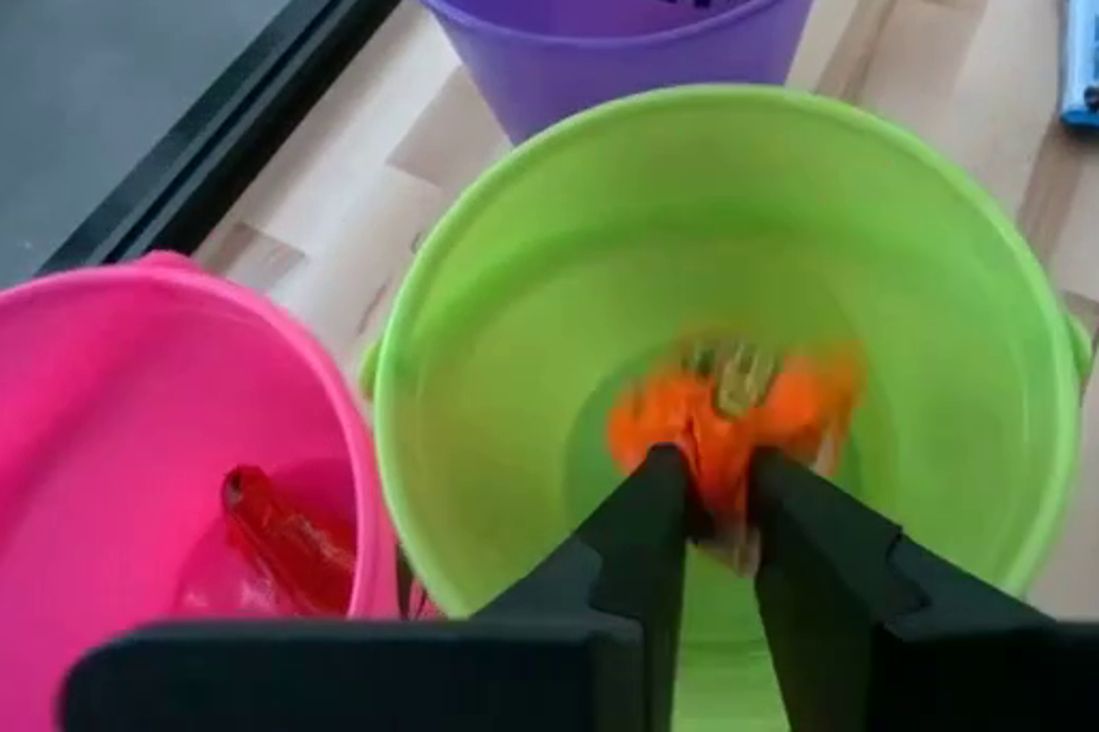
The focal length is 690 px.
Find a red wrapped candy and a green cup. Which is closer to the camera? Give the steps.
Red wrapped candy: at (284, 530), depth ~ 23.0 cm
Green cup: at (498, 304), depth ~ 18.5 cm
Comparison: 18.5 < 23.0
Answer: green cup
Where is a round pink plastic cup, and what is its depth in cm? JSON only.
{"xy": [92, 391], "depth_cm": 19.2}
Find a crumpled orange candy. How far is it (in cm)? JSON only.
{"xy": [726, 417], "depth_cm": 11.8}
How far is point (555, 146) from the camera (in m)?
0.170
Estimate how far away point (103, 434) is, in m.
0.203
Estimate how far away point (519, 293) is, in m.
0.192
